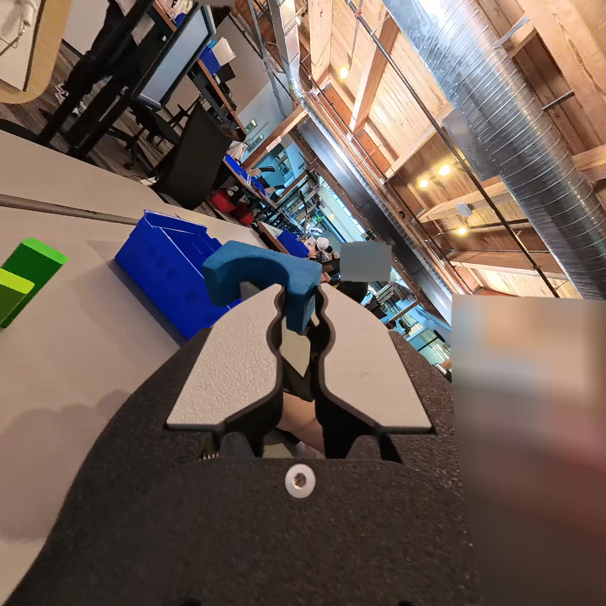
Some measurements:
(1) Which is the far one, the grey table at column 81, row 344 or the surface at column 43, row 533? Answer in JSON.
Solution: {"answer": "grey table at column 81, row 344"}
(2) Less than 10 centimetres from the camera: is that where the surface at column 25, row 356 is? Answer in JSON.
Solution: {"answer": false}
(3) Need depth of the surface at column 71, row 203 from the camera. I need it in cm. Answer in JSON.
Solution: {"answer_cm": 42.9}
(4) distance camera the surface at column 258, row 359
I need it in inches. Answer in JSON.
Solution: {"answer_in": 3.2}
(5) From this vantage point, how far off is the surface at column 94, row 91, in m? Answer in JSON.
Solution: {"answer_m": 2.622}
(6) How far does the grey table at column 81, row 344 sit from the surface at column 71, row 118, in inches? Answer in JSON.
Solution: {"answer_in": 119.9}
